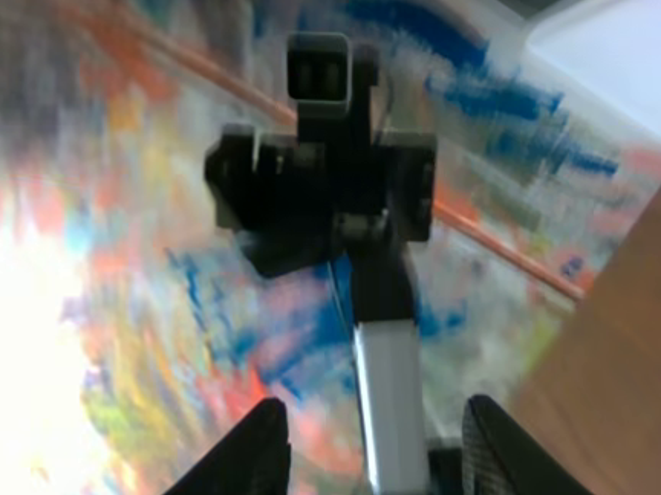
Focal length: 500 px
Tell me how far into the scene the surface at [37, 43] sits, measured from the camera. 4 ft.
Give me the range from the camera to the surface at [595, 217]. 4 ft.
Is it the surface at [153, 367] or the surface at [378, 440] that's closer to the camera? The surface at [378, 440].
